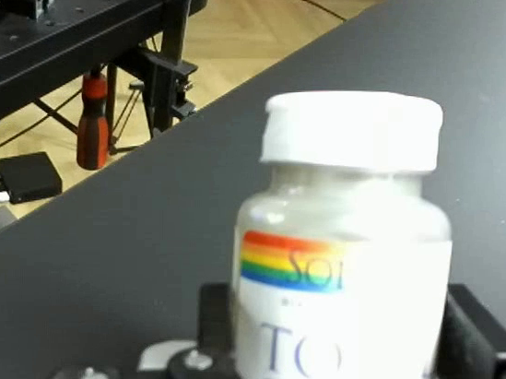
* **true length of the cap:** 38mm.
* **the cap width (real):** 16mm.
